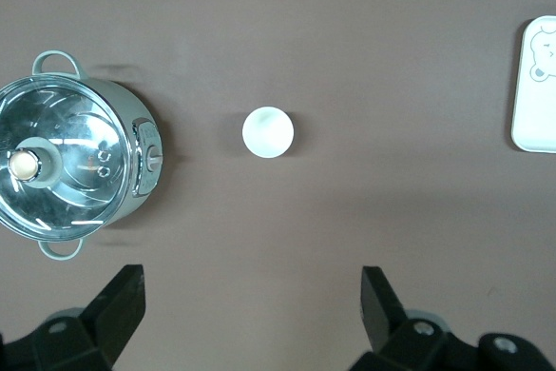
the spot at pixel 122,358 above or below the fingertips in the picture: Below
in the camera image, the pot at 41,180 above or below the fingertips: Above
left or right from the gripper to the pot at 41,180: Left
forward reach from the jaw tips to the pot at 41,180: 32 cm
